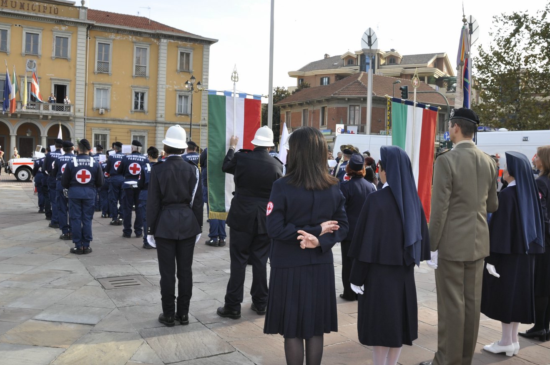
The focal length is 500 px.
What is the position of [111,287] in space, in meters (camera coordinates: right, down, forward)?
(-2.08, 1.34, 6.52)

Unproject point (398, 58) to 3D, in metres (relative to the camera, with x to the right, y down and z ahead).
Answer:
(16.58, -16.66, 67.26)

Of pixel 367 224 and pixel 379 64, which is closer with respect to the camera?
pixel 367 224

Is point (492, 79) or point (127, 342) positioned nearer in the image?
point (127, 342)

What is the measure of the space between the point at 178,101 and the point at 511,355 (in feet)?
129

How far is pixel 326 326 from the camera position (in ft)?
11.3

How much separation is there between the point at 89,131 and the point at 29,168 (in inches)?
516

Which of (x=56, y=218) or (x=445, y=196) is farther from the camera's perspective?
(x=56, y=218)

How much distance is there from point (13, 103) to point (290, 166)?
34.6 metres

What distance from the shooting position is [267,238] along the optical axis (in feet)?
17.9

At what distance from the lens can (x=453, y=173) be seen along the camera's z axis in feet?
12.7

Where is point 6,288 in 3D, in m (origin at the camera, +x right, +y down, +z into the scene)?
(-3.29, 1.31, 6.32)

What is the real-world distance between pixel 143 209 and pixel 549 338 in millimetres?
7607

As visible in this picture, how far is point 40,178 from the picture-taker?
13.3 m

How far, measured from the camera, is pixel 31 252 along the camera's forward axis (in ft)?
28.5

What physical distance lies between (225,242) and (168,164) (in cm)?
516

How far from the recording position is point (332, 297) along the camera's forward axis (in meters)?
3.48

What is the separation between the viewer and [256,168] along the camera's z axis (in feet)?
17.6

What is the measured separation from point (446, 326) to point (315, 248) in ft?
4.49

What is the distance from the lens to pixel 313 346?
3424 mm

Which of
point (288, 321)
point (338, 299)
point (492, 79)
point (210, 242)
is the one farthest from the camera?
point (492, 79)

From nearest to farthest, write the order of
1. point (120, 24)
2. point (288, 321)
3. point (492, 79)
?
point (288, 321) < point (492, 79) < point (120, 24)

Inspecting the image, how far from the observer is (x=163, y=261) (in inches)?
199
